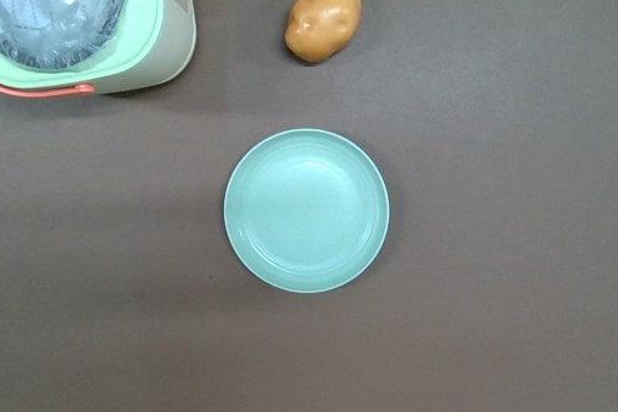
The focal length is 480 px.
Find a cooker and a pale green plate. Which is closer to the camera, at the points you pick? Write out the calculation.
Cooker: at (71, 35), depth: about 39.3 cm
Pale green plate: at (305, 211), depth: about 59.6 cm
Comparison: 39.3 < 59.6
Answer: cooker
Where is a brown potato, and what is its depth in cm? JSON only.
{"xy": [323, 19], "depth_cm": 49.3}
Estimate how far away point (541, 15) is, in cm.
53.4
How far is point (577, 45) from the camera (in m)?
0.542
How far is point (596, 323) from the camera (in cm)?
63.3
